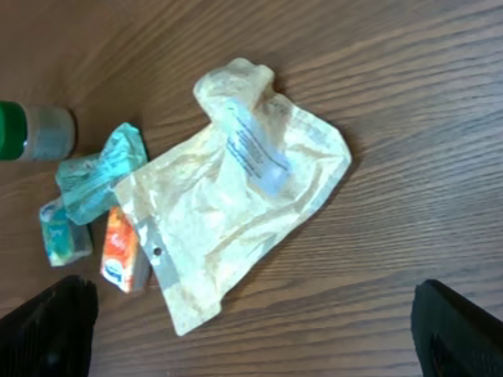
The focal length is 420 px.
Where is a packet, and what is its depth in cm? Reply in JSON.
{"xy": [219, 198], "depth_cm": 32.7}
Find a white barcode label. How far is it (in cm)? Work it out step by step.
Location: (264, 162)
Opposite edges: (227, 117), (282, 187)
Size in pixels = √((282 − 227)² + (187 − 117)²) = 89 px
Real size ≈ 6.5 cm
Distance = focal length × real size ÷ size in pixels = 420 × 6.5 ÷ 89 = 30.7 cm
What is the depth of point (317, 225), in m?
0.316
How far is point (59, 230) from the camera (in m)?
0.467
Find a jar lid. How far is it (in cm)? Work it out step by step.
Location: (1, 128)
Opposite edges: (2, 102), (2, 160)
Size in pixels = 160 − 102 = 58 px
Real size ≈ 6.2 cm
Distance = focal length × real size ÷ size in pixels = 420 × 6.2 ÷ 58 = 44.9 cm
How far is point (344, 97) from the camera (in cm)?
30.5
